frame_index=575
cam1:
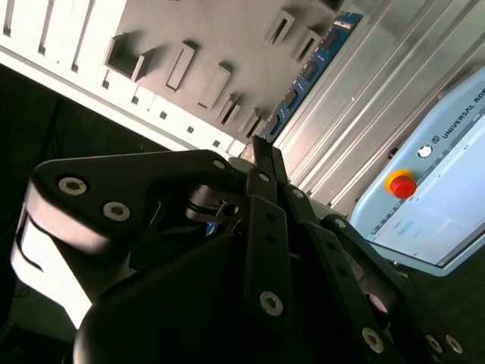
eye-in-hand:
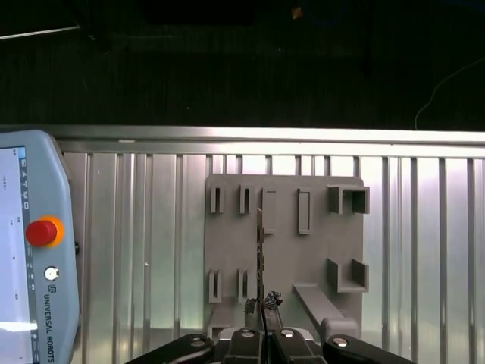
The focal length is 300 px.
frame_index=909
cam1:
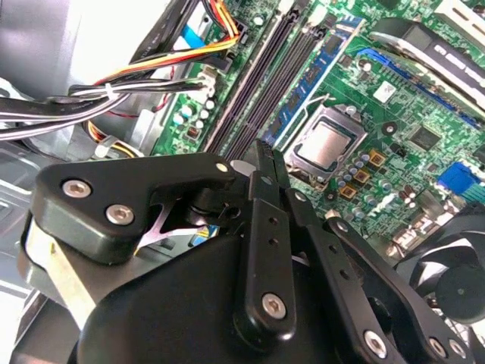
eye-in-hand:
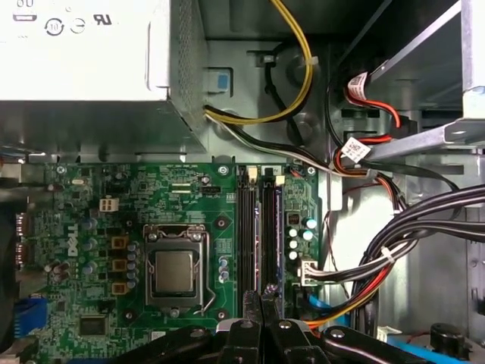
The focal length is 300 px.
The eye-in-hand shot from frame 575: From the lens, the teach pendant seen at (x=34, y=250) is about 35.2 centimeters away.
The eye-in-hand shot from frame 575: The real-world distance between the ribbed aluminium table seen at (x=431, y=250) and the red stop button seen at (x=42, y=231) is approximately 48.6 centimeters.
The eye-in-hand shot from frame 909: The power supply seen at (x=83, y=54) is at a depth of 10.6 centimeters.
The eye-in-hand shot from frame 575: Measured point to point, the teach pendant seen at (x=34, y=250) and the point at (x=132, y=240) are 11.0 centimeters apart.
